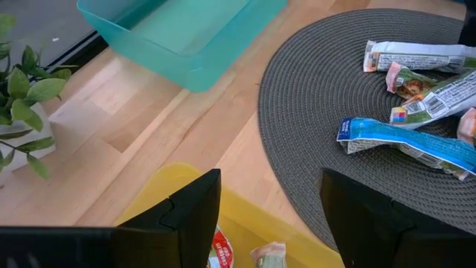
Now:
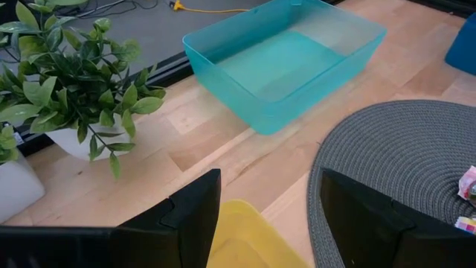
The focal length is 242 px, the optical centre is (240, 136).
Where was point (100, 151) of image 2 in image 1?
[10, 157]
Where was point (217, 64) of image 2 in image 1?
[132, 29]
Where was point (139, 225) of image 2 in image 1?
on the gripper
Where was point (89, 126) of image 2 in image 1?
out of view
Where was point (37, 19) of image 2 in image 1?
out of view
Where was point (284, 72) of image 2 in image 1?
[208, 21]
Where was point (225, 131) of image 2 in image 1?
[159, 98]
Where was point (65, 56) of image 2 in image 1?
out of view
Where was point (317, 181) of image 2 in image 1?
[263, 123]
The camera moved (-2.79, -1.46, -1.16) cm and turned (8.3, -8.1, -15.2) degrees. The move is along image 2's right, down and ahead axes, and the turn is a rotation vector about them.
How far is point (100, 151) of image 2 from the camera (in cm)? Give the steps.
Match in image 1: (10, 157)
Lens distortion: small
With the camera's turn undone = (10, 157) rotated by (-8.3, 8.1, 15.2) degrees = (64, 137)
Parallax in x = 64 - 100 = -36 px
Pixels from centre = 64 - 240 = -176 px
Depth = (focal length * move right - pixels from centre * move ahead) / parallax = (242 * (-2.79) - (-176) * (-1.16)) / (-36) = (-675.18 - 204.16) / (-36) = -879.34 / (-36) = 24.4 cm
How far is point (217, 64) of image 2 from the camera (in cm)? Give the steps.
Match in image 1: (132, 29)
Lens distortion: small
With the camera's turn undone = (132, 29) rotated by (-8.3, 8.1, 15.2) degrees = (199, 54)
Parallax in x = 199 - 217 = -18 px
Pixels from centre = 199 - 240 = -41 px
Depth = (focal length * move right - pixels from centre * move ahead) / parallax = (242 * (-2.79) - (-41) * (-1.16)) / (-18) = (-675.18 - 47.56) / (-18) = -722.74 / (-18) = 40.2 cm
